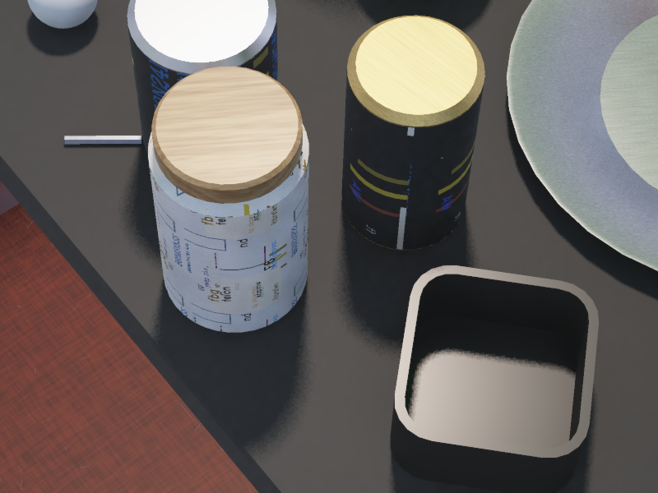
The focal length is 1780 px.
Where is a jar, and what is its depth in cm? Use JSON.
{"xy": [231, 197], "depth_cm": 79.8}
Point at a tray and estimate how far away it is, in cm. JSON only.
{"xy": [494, 380], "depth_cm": 89.4}
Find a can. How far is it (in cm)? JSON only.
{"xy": [410, 130], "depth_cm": 83.6}
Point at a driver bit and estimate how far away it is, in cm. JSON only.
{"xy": [102, 140], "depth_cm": 96.4}
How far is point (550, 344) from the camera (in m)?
0.905
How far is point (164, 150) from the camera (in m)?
0.801
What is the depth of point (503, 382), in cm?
89.4
